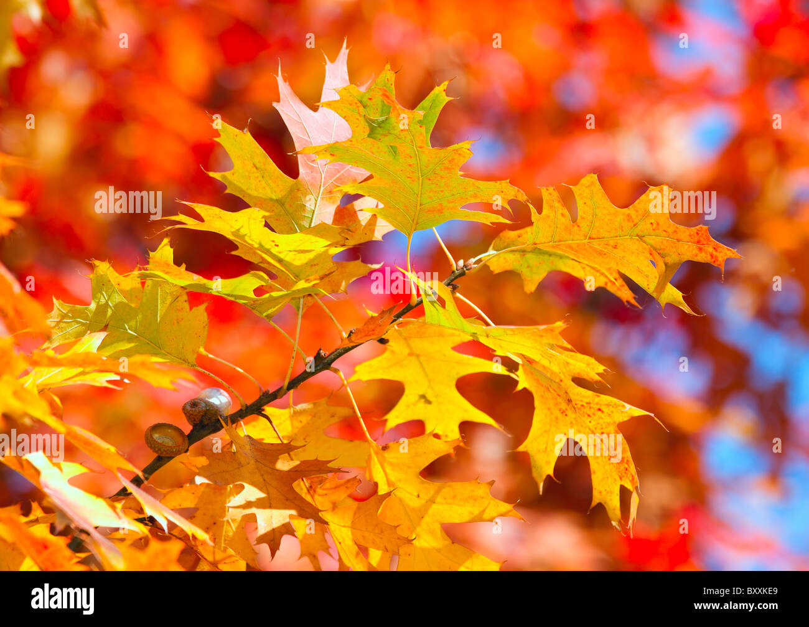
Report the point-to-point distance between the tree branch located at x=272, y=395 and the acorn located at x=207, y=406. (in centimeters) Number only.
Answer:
2.6
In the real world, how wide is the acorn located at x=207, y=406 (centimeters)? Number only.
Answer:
1.3
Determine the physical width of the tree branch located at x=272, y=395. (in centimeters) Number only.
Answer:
0.6
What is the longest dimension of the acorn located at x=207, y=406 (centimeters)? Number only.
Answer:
2.0
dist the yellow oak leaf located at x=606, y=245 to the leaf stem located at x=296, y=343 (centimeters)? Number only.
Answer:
13.9
